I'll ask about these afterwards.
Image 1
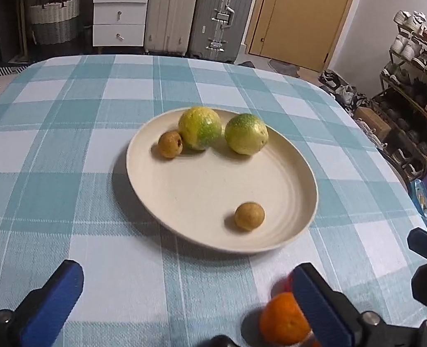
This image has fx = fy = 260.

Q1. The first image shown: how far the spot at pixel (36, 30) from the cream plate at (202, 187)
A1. 68.4 inches

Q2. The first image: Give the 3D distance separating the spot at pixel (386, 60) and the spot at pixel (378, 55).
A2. 3.9 inches

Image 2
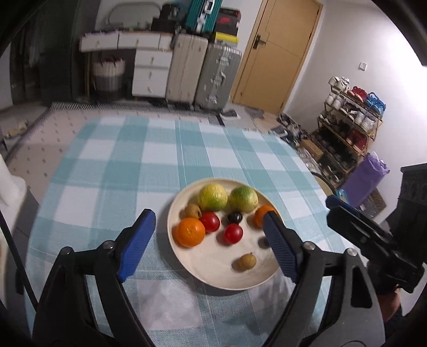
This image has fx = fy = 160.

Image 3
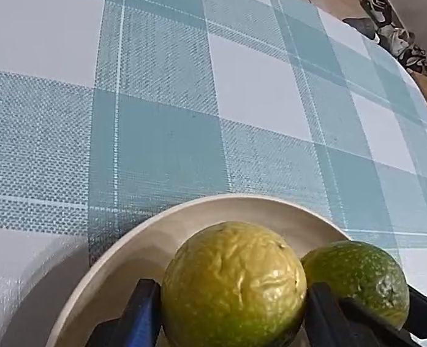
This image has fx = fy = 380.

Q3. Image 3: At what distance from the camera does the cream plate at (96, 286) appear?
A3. 4.6 inches

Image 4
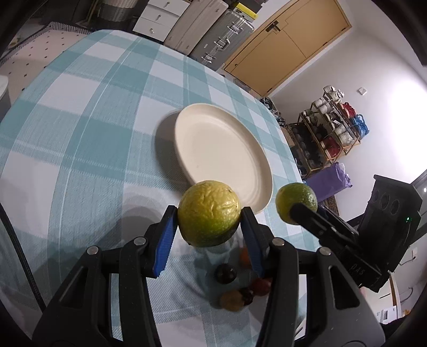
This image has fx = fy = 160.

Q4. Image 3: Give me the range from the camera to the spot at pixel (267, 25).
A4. 11.5 inches

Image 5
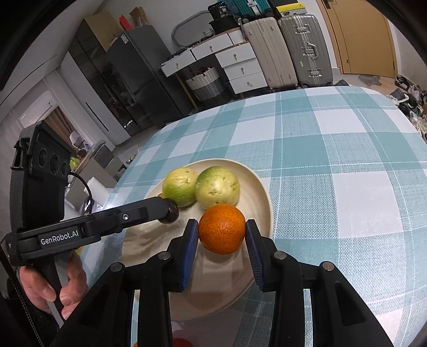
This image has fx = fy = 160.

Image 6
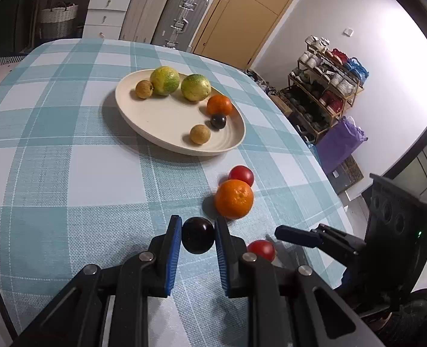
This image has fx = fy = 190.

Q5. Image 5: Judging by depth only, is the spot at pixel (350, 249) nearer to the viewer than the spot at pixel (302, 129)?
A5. Yes

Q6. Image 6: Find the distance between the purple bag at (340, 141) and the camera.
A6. 48.4 inches

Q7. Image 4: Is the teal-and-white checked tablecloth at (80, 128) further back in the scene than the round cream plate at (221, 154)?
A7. No

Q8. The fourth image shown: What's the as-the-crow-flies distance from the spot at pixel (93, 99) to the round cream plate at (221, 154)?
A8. 8.3 inches

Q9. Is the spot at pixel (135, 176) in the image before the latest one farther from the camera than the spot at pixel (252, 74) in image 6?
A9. No

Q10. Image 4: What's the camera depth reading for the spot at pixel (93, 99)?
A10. 6.5 inches

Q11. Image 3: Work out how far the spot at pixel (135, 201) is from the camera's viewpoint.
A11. 6.4 inches

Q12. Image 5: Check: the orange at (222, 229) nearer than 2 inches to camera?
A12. No

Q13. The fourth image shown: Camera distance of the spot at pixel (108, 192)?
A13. 5.3 inches

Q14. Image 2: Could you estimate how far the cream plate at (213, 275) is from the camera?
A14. 7.4 inches

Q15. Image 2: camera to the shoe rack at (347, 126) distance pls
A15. 46.6 inches

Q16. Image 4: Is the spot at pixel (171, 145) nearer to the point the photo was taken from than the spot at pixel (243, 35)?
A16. Yes

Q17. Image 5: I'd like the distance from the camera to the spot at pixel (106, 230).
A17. 3.8 inches

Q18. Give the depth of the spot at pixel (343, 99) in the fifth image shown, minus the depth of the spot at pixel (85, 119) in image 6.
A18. 1.6 inches

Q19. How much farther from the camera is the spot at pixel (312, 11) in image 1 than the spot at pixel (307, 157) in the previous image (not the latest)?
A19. 65.3 inches

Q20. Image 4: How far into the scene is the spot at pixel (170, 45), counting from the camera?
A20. 47.6 inches

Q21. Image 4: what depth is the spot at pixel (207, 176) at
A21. 8.8 inches

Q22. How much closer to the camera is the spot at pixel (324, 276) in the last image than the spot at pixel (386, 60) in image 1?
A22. 55.3 inches

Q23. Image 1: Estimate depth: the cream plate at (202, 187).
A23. 9.9 inches

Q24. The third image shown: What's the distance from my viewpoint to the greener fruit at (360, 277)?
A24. 5.1 inches

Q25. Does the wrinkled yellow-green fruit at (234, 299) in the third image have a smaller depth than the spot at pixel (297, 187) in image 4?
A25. Yes

